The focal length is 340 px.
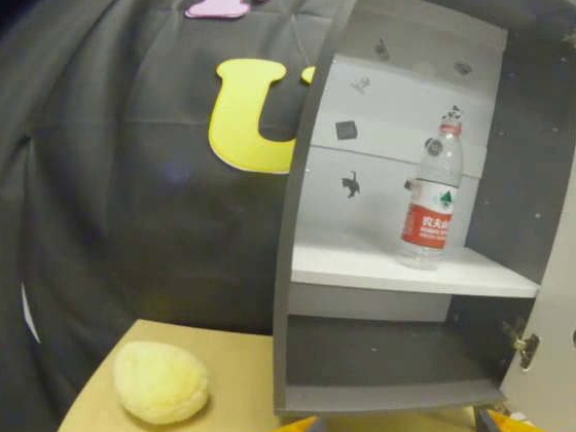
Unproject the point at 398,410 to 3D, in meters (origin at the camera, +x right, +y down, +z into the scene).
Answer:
(0.124, 0.285, 0.336)

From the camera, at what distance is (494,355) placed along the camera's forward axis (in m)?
0.392

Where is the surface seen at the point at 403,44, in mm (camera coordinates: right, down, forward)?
(189, -394, 546)

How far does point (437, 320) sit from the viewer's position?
0.593 meters

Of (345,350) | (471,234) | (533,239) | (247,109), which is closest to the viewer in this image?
(533,239)

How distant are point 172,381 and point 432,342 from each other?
0.452 metres

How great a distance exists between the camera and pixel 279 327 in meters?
0.323

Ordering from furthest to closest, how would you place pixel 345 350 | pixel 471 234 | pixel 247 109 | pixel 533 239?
pixel 247 109 → pixel 471 234 → pixel 345 350 → pixel 533 239

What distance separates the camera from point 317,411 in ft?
1.112

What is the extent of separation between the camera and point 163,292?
2.365 feet

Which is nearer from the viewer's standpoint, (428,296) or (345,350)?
(345,350)

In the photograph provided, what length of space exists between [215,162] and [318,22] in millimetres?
453

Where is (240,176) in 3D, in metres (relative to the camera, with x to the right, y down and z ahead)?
(-0.104, -0.094, 0.690)

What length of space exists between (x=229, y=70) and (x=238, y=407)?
0.756 meters

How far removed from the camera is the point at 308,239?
0.484 meters

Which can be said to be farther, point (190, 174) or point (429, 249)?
point (190, 174)

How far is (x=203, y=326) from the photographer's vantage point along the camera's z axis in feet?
2.405

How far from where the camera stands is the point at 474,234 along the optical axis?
0.544 m

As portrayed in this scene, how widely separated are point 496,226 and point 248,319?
0.575 m

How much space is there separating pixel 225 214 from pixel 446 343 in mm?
529

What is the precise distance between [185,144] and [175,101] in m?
0.123

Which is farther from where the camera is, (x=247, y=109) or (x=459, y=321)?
(x=247, y=109)

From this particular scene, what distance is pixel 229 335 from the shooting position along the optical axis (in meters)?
0.723
